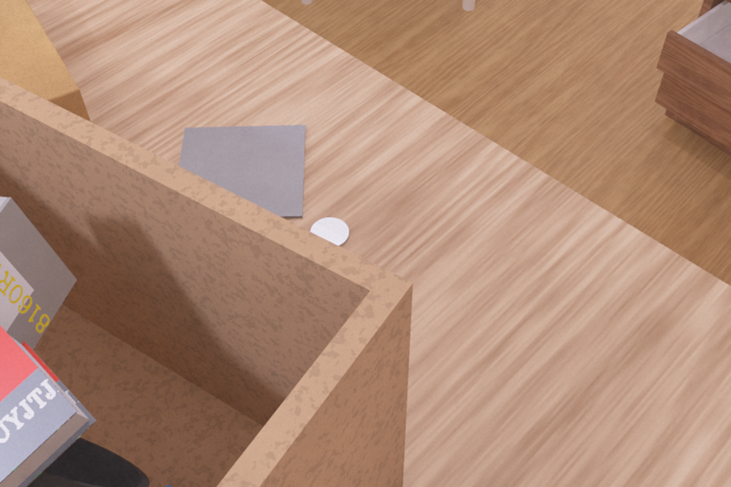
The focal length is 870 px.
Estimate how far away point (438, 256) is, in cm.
51.7
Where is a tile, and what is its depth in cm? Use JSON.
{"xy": [251, 163], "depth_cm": 56.5}
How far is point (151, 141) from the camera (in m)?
0.582
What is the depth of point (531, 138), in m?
1.762
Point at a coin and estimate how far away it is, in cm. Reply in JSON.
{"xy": [331, 230], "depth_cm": 52.9}
